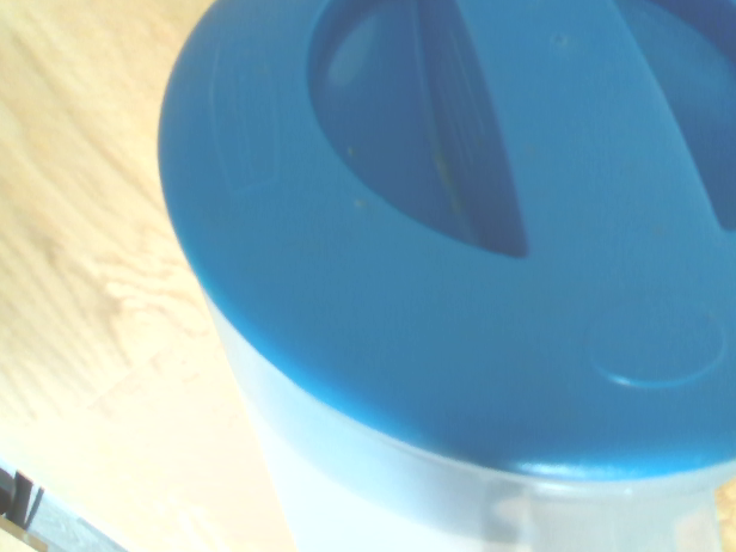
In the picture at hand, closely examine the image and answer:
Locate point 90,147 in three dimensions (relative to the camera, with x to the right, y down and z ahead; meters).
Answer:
(-0.126, -0.059, 0.333)

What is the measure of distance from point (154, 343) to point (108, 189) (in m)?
0.086

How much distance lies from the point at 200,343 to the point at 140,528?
0.132m

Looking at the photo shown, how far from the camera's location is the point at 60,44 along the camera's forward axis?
314 mm

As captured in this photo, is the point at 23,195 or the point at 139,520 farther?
the point at 139,520

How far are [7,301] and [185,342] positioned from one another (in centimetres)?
8.6

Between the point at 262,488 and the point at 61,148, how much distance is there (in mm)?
229

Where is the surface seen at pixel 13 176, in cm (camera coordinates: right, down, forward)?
(-15.9, -4.5, 33.0)

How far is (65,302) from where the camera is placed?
1.175 ft

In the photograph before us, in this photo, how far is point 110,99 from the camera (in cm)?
32.7

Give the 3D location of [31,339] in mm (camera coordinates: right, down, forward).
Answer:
(-166, 32, 364)

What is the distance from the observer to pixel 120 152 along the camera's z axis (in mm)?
336

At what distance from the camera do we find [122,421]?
1.301 ft

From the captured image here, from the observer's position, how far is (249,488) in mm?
439

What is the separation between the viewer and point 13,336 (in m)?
0.361

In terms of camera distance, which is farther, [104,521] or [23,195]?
[104,521]

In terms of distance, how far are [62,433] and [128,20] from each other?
0.713 ft

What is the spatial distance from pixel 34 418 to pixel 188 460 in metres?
0.085

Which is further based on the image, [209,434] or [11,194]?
[209,434]

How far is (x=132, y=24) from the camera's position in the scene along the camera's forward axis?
1.039ft

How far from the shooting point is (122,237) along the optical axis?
35.1 cm
